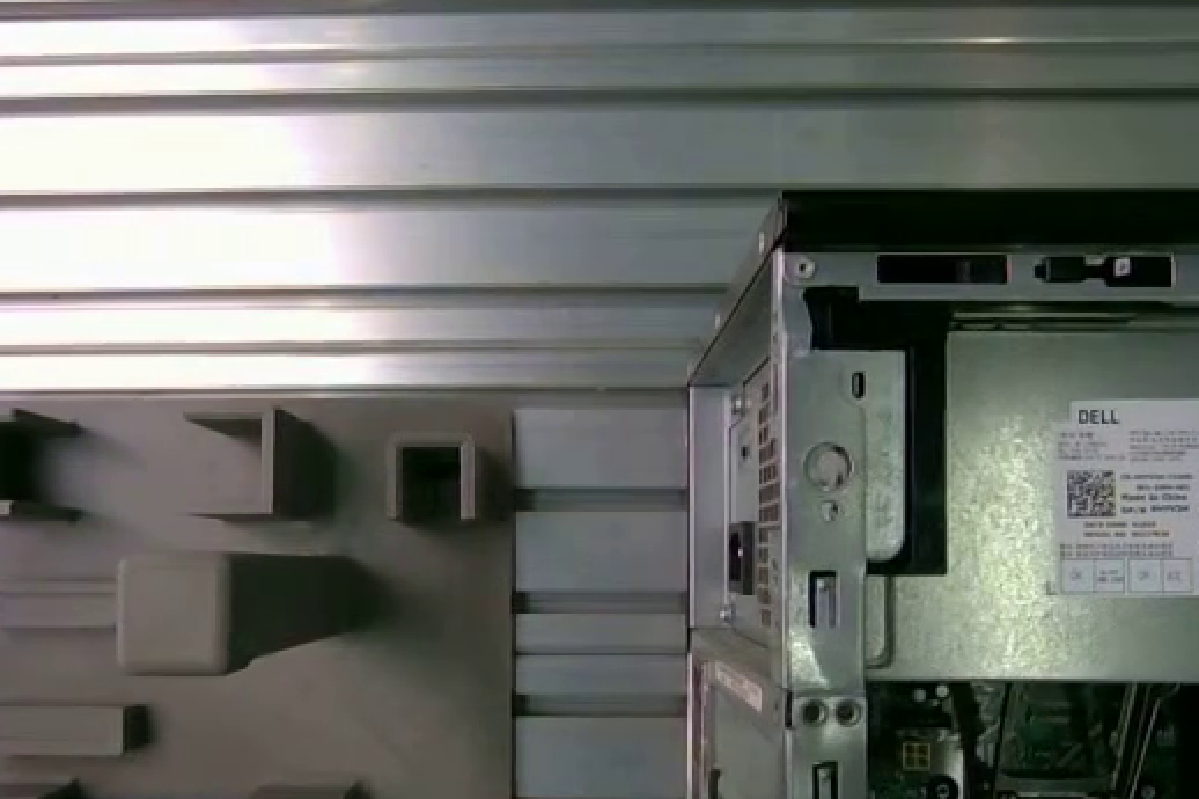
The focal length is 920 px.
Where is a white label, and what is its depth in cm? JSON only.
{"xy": [1174, 492], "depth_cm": 19.6}
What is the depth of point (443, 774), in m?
0.35
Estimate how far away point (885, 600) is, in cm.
19.6
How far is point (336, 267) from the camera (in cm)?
36.5
